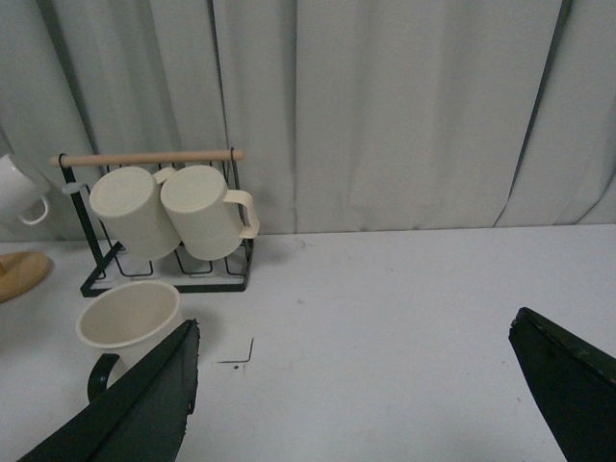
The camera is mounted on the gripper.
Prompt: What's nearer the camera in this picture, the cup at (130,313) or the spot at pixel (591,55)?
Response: cup at (130,313)

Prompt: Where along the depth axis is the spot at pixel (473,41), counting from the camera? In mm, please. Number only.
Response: 477

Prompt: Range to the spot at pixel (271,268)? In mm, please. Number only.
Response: 572

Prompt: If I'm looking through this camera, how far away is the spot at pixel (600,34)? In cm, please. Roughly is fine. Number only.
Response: 46

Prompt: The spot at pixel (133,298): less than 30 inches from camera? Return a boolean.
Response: true

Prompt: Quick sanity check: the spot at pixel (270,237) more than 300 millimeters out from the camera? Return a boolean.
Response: true

